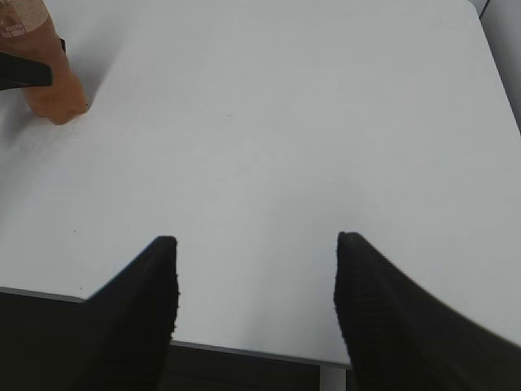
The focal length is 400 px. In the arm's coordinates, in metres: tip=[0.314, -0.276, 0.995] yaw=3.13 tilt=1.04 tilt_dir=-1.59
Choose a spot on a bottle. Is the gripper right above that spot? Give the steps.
Bottle: at (59, 99)
Going straight down, the gripper lands at: (248, 386)
Gap right in the picture ≈ -0.208 m
Gap up in the picture ≈ 0.281 m
Picture right, in the arm's axes = (cos(yaw), sin(yaw)) = (cos(3.13), sin(3.13)) = (-1.000, 0.012)
Picture up, in the arm's axes = (-sin(yaw), cos(yaw)) = (-0.012, -1.000)
Move = gap right · picture right + gap up · picture up = -0.208 · (-1.000, 0.012) + 0.281 · (-0.012, -1.000) = (0.205, -0.283) m
Goal = tip + move = (0.314, -0.276) + (0.205, -0.283) = (0.519, -0.559) m
Length of the move = √(0.205² + (-0.283)²) = 0.349 m
Lined up (within 0.02 m)? 0.349 ≥ 0.02, so no
